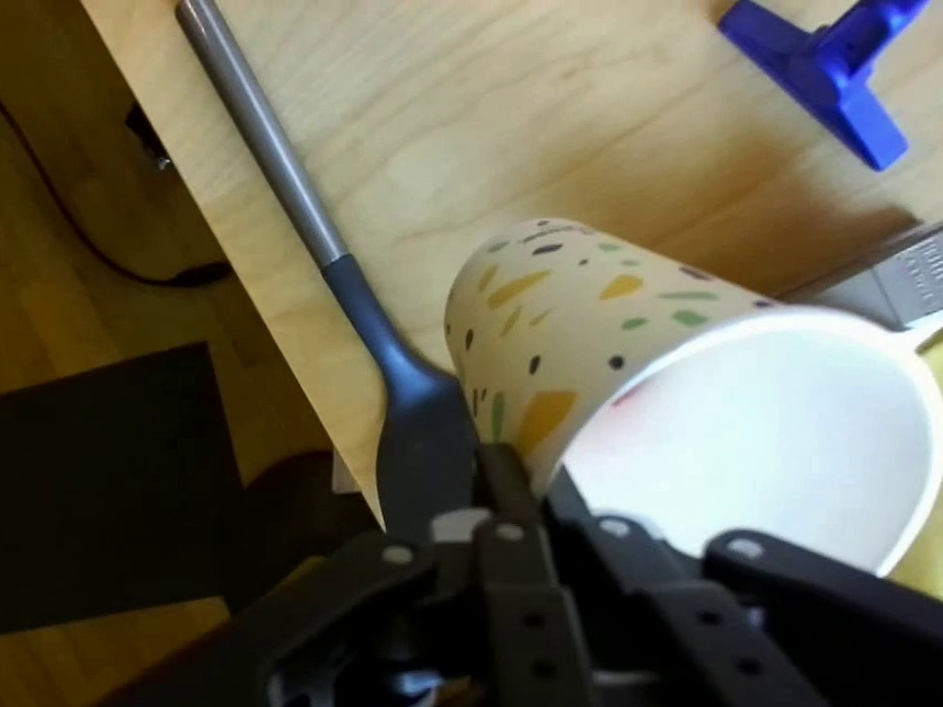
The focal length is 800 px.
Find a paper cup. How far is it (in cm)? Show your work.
Location: (734, 412)
Edge pixels: (446, 325), (936, 490)
Apparent size = √((936 - 446)² + (490 - 325)²) = 517 px
Physical size ≈ 12.0 cm
Distance = focal length × physical size / apparent size = 800 × 12.0 / 517 = 18.6 cm
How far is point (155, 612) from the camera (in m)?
1.303
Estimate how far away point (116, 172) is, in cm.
123.6
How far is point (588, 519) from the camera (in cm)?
13.2
